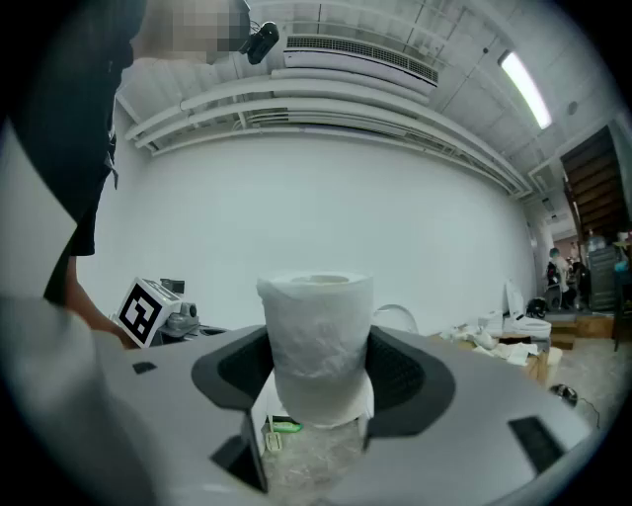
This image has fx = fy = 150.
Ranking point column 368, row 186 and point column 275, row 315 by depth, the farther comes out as point column 368, row 186.
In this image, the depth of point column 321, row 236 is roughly 107.2cm.
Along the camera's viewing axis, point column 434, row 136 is 119.1cm out.
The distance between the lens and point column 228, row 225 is 103.8cm.
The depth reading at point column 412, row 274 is 107.5cm.
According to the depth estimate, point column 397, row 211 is 117.6cm from the camera.
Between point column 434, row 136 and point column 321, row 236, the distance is 179.6cm.
